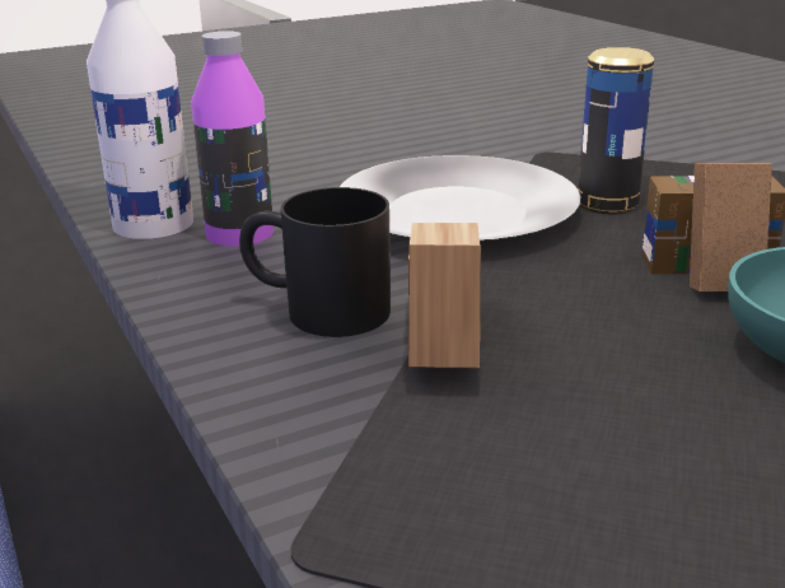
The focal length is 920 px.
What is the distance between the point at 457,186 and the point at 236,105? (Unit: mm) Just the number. 241
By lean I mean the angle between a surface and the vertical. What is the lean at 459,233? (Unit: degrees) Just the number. 90
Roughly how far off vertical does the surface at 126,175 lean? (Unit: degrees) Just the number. 0
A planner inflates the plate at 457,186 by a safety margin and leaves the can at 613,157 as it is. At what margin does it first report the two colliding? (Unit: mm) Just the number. 5
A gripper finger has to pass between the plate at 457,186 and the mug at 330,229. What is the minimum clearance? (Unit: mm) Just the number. 61
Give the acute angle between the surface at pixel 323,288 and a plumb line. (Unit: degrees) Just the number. 1
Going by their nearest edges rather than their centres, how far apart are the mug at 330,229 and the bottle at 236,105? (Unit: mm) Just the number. 99
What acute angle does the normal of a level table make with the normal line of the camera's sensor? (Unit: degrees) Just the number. 64
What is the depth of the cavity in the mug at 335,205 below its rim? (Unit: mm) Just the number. 77
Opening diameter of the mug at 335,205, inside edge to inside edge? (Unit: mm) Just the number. 69
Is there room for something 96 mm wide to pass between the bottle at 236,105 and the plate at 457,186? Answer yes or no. no
